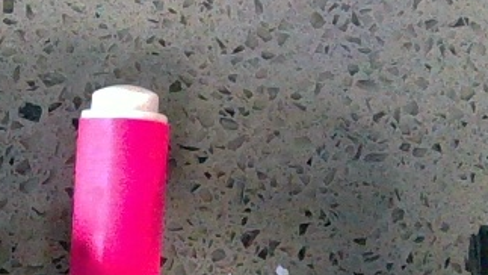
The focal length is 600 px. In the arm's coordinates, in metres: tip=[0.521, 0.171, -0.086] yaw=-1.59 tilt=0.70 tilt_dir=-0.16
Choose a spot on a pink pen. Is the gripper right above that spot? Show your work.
Pink pen: pixel (123, 133)
Going straight down, the gripper lands at: (198, 233)
Error right in the image ≈ -0.015 m
Error up in the image ≈ 0.016 m
Image right, in the arm's axes = (cos(yaw), sin(yaw)) = (cos(-1.59), sin(-1.59)) = (-0.019, -1.000)
Image up, in the arm's axes = (-sin(yaw), cos(yaw)) = (1.000, -0.019)
Move = error right × image right + error up × image up = -0.015 × (-0.019, -1.000) + 0.016 × (1.000, -0.019) = (0.016, 0.015) m
Target = tip + move = (0.521, 0.171) + (0.016, 0.015) = (0.537, 0.186) m
Distance to move = √(0.016² + 0.015²) = 0.022 m
Lined up (within 0.02 m)? 0.022 ≥ 0.02, so no
